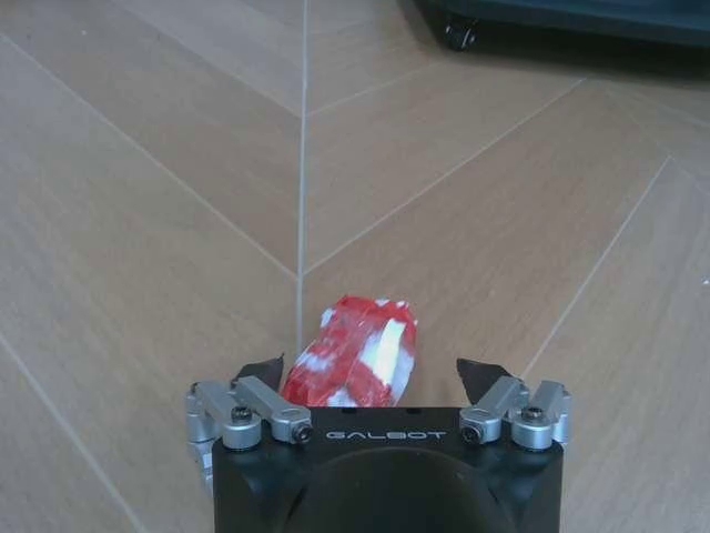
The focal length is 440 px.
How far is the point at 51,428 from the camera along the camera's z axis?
19.8cm

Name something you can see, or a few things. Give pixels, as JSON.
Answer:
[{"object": "crumpled wrapper", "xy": [354, 353]}]

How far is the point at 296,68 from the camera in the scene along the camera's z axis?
46.7cm

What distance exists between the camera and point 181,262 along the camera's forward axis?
0.884 ft

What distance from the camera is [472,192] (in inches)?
14.46

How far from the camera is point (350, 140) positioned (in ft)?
1.278

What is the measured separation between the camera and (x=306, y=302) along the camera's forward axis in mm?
265

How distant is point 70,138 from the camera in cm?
32.9

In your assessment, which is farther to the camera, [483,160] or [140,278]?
[483,160]

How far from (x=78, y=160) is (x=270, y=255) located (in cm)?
16.6

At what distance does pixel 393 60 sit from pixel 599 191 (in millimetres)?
281

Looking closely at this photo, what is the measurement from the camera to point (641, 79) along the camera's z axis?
60.6 cm

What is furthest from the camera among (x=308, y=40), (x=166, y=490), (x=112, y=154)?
(x=308, y=40)

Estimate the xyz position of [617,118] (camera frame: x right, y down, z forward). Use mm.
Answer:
(319, -181, 513)

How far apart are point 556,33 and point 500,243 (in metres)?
0.509

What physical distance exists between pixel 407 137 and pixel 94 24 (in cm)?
35.5

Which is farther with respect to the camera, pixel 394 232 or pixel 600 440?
pixel 394 232

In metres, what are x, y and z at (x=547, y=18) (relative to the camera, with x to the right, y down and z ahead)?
(0.232, -0.295, 0.504)
